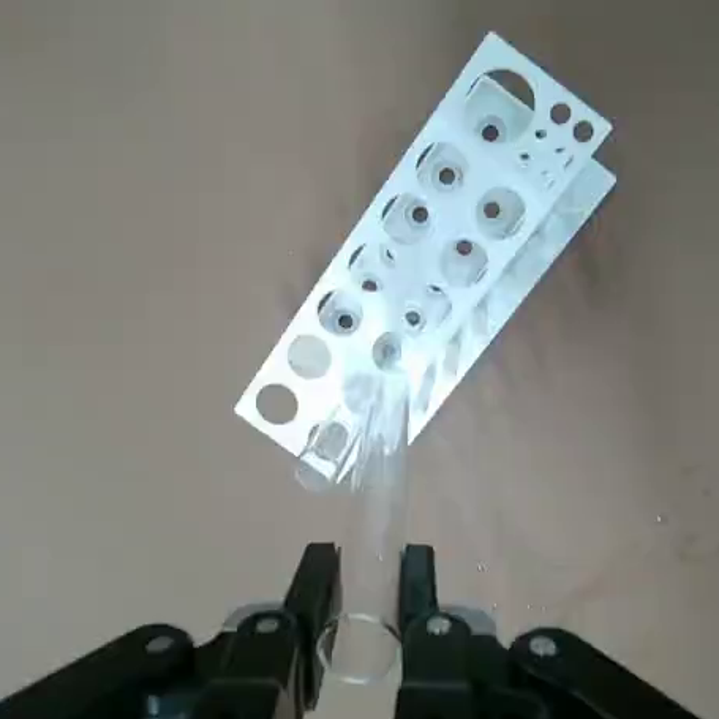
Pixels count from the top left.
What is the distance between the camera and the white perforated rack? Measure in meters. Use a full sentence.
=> Looking through the camera, the white perforated rack is about 0.292 m away.
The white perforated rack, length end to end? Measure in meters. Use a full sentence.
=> Lengthwise, the white perforated rack comes in at around 0.222 m.
